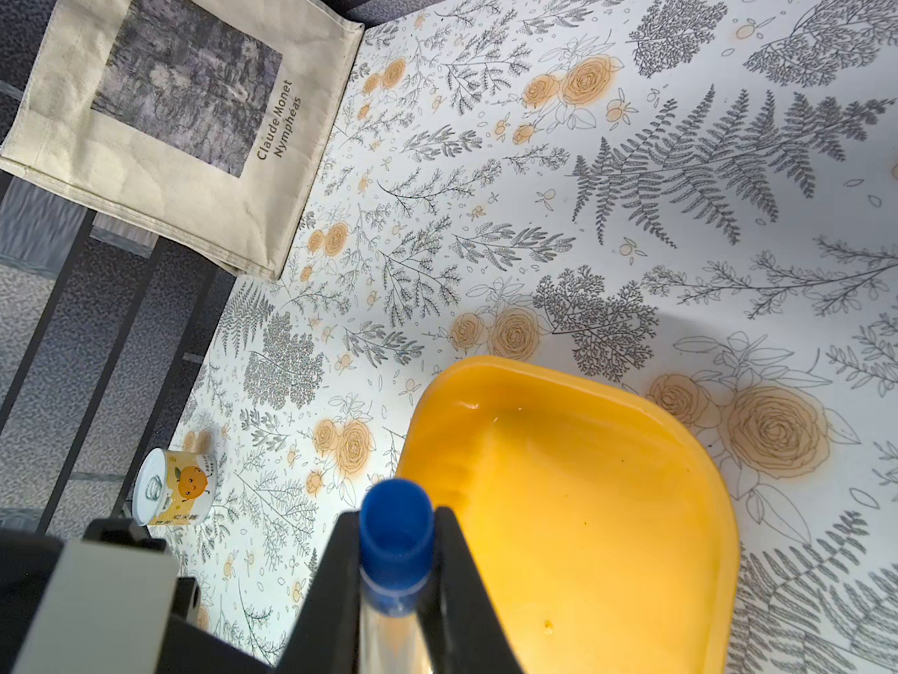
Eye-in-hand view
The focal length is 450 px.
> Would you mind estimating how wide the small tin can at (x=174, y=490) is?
9.2 cm
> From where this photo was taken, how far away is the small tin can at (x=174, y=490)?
48.4 cm
